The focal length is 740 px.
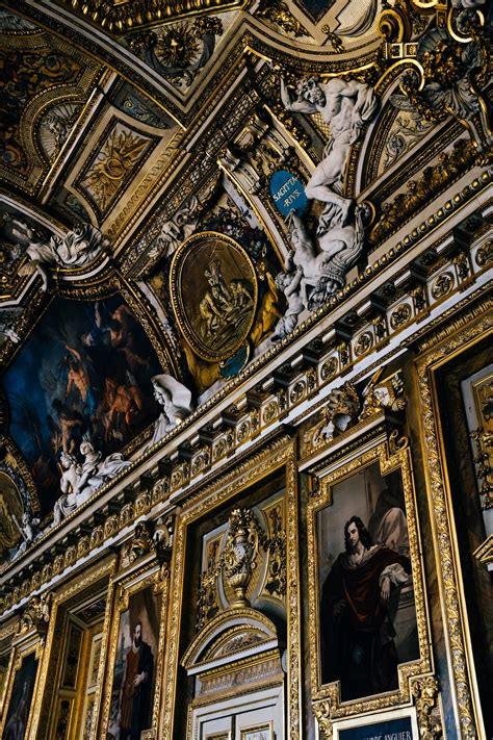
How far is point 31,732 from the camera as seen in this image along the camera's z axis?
11.2 metres

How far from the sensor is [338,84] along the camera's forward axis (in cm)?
828

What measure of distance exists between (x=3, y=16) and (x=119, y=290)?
13.9 feet

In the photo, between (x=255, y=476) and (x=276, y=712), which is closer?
(x=276, y=712)

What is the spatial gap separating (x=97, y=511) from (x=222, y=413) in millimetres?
3599

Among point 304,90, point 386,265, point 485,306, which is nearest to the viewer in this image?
point 485,306

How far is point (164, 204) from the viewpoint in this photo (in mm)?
10820

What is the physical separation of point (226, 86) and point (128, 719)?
7.91 metres

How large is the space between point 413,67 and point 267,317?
346cm

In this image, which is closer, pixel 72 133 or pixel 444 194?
pixel 444 194

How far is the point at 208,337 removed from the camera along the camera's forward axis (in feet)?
34.8

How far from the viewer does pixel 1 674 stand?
1408 centimetres

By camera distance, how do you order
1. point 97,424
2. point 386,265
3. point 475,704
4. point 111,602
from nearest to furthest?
point 475,704 → point 386,265 → point 111,602 → point 97,424

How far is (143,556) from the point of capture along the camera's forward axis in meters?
10.0

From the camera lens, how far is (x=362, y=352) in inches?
299

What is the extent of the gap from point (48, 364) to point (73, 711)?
6140mm

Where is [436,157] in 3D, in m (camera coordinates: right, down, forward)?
(1.89, -2.11, 7.41)

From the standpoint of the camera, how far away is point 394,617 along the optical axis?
5.94m

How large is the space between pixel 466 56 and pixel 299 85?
2348 millimetres

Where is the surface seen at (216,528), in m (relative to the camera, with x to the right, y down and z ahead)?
(-0.36, 1.91, 8.98)

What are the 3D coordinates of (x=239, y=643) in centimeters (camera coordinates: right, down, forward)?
(-7, 287, 780)

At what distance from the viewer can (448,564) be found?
18.1ft

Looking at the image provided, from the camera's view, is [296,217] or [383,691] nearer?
[383,691]
